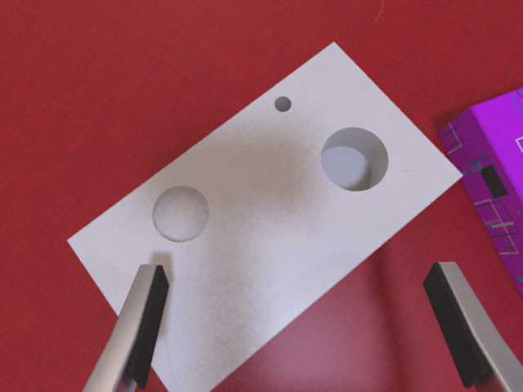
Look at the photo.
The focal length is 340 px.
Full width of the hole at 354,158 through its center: 2.7 cm
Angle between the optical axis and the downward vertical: 12°
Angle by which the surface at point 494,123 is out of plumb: 90°
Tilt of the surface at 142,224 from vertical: 90°
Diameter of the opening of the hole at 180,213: 2.3 cm
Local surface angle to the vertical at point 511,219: 0°
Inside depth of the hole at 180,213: 0.4 cm
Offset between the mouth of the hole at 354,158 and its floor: 2.3 cm
